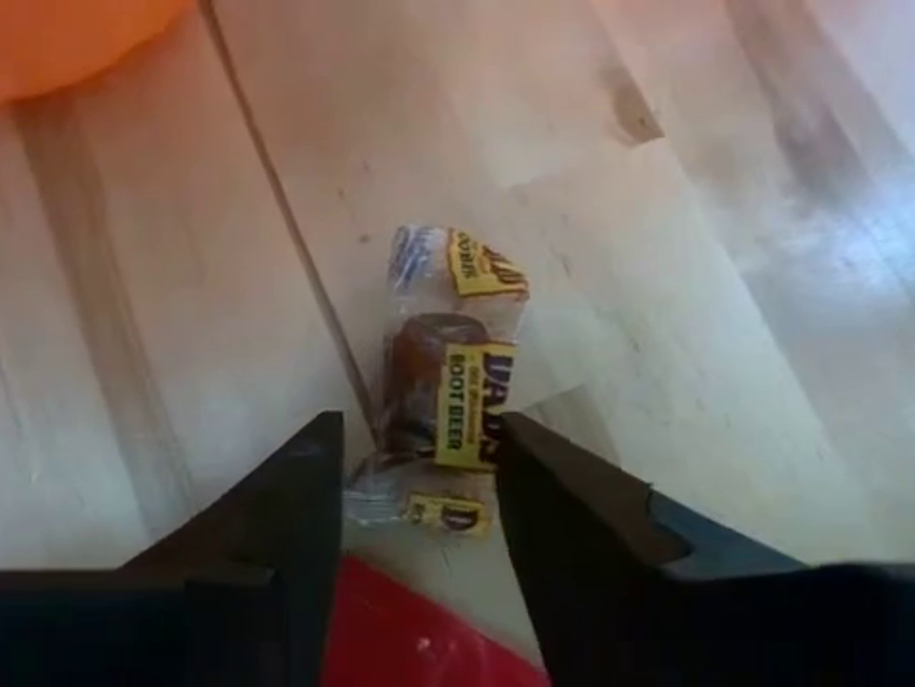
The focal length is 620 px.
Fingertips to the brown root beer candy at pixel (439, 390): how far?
1.2 cm away.
